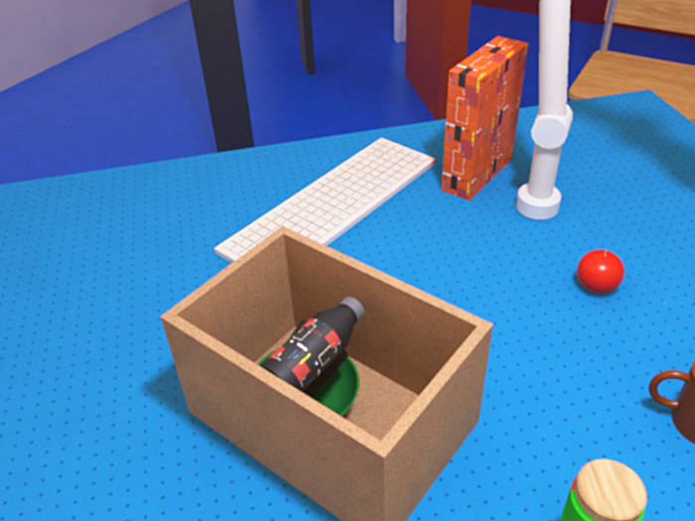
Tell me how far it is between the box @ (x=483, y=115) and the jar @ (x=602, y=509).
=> roughly 66.2cm
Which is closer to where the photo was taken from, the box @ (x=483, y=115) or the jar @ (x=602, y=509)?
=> the jar
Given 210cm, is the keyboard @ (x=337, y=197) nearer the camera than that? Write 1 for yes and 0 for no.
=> 1
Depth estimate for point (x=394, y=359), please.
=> roughly 83.7cm
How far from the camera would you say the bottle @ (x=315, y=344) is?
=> roughly 71.8cm
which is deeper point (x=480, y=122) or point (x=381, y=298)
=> point (x=480, y=122)
